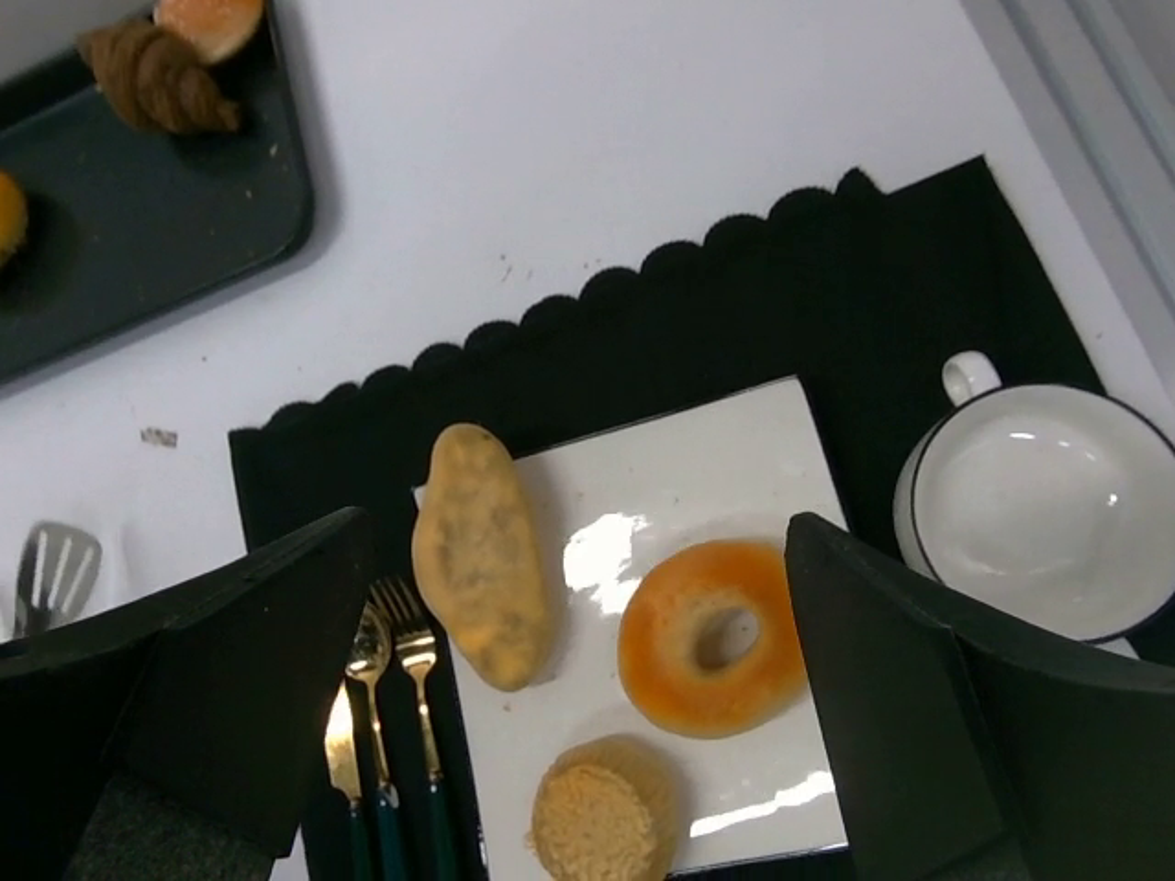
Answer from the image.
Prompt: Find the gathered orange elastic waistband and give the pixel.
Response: no gathered orange elastic waistband visible

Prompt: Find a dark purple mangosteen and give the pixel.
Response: no dark purple mangosteen visible

Prompt: Depth estimate for the white mug, please. In centimeters, please. Leave out the unit.
Response: 32.1

Prompt: Please check if the roll near (480, 555)'s width goes beyond 3 cm.
Response: yes

Prompt: Give the pixel coordinates of the bagel.
Response: (713, 635)

Prompt: I want to know how far the bun near (601, 814) is from the camera. In centimeters, please. Leave out the unit.
Response: 31.0

